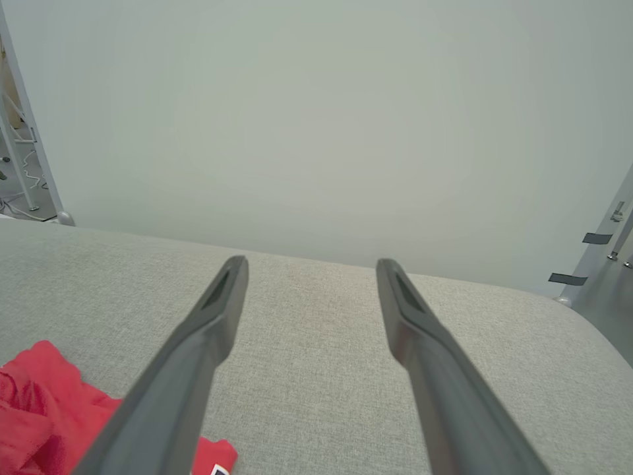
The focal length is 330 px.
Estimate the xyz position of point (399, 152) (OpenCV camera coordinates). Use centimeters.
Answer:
(14.7, -15.1, 58.2)

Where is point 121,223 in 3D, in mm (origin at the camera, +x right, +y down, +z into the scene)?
(-494, -36, 787)

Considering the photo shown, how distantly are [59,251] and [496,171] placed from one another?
70.3cm

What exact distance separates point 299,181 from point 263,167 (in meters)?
0.078

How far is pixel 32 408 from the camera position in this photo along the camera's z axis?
208 mm

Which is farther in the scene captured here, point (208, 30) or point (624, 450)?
point (208, 30)

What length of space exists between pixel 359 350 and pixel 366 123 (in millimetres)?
396

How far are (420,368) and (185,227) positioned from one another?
2.498 feet

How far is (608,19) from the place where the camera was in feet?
1.438

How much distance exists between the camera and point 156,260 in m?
0.435

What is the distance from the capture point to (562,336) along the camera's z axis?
0.391 metres

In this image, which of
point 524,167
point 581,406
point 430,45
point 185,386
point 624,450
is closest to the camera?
point 185,386

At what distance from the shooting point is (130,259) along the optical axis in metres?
0.432

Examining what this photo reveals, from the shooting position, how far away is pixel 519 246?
63.1 cm

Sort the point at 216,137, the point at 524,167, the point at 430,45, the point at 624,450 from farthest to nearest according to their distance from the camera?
the point at 216,137 → the point at 524,167 → the point at 430,45 → the point at 624,450

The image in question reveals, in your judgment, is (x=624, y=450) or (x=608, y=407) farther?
(x=608, y=407)

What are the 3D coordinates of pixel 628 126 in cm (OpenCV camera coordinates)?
(48.2, -17.1, 50.0)

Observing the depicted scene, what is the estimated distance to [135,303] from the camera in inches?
13.86

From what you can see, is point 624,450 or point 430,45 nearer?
point 624,450

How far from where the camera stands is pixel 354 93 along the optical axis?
0.546m

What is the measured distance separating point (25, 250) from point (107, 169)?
34.4cm

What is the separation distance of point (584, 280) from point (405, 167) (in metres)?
0.422

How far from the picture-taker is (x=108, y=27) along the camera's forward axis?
0.557 m
